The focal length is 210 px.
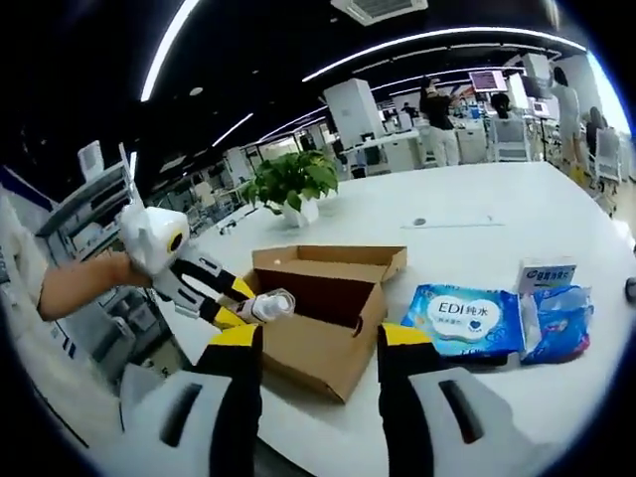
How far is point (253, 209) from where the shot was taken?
1.525 m

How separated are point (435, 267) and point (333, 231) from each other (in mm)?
381

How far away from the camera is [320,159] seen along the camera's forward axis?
0.767m

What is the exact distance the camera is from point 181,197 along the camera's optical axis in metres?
5.316

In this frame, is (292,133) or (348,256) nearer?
(348,256)

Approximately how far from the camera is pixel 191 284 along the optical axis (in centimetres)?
72.5

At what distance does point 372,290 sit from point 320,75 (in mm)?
4747

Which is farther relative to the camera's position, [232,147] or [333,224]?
[232,147]

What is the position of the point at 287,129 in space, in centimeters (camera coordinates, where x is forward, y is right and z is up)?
(568.8, -94.1, 315.3)

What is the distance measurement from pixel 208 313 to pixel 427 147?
8.801 feet

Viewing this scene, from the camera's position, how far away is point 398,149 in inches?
109.12

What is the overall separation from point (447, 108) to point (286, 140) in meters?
4.854

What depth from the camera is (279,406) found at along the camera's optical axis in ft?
0.733

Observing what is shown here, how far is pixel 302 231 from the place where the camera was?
78.9 centimetres

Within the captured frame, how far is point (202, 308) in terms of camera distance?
0.206m

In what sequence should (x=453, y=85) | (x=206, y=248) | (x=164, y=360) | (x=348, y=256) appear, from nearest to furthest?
(x=348, y=256), (x=206, y=248), (x=164, y=360), (x=453, y=85)

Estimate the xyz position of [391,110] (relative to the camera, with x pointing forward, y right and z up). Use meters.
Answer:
(4.952, 2.043, 3.521)

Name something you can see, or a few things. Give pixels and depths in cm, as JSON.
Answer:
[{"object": "bottle", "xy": [272, 304], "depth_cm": 21.3}, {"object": "box", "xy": [328, 298], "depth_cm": 34.2}, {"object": "potted plant", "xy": [293, 179], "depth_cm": 71.6}, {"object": "blue wet-wipe pack", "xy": [463, 318], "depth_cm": 21.2}]
